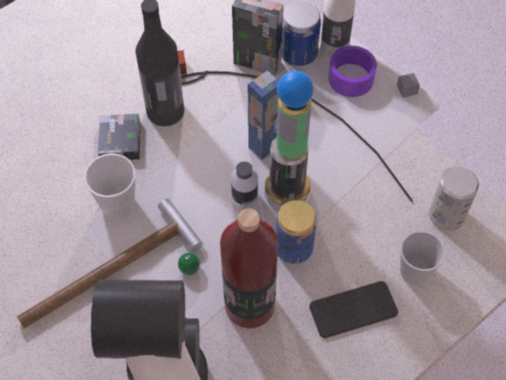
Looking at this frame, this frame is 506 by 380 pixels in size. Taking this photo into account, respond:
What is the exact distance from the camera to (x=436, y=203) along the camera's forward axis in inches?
60.23

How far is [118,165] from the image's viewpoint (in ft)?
5.107

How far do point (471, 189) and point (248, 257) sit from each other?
0.446 m

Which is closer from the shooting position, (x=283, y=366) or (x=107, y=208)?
(x=283, y=366)

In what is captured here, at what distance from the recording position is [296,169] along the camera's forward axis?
1.480 metres

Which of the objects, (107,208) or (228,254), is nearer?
(228,254)

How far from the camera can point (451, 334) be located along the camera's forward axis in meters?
1.472

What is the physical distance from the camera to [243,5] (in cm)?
162.8

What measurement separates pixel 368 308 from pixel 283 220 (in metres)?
0.217

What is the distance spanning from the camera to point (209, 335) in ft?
4.830

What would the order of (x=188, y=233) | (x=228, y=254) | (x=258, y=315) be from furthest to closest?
(x=188, y=233)
(x=258, y=315)
(x=228, y=254)

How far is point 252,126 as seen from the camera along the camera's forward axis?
1.588 meters

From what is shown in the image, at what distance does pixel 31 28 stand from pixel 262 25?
1.704ft

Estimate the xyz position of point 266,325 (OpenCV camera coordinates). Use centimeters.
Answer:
(2.4, 23.3, 148.1)

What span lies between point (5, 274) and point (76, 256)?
0.414 feet

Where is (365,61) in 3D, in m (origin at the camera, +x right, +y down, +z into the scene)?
(0.228, -0.260, 1.745)

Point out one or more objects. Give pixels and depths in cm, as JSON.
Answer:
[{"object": "hammer", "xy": [117, 263], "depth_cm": 151.5}, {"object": "box", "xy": [262, 113], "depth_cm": 152.2}]

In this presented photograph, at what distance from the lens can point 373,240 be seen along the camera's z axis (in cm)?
156.5
